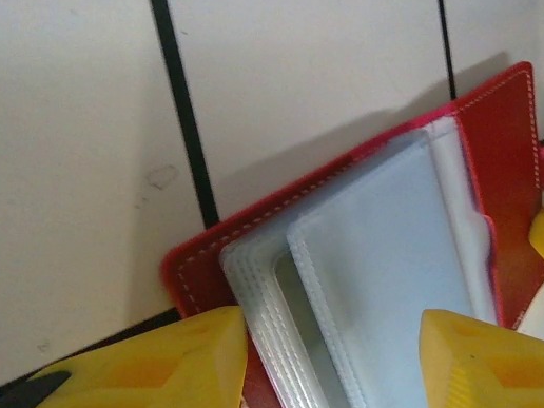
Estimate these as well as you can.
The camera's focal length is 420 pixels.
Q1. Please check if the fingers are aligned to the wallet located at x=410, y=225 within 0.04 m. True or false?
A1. True.

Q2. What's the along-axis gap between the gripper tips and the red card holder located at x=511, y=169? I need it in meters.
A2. 0.083 m.

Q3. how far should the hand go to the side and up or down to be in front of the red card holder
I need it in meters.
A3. Right: 0.073 m / up: 0.001 m.

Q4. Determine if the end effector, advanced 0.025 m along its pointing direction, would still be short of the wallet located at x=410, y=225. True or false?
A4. True.

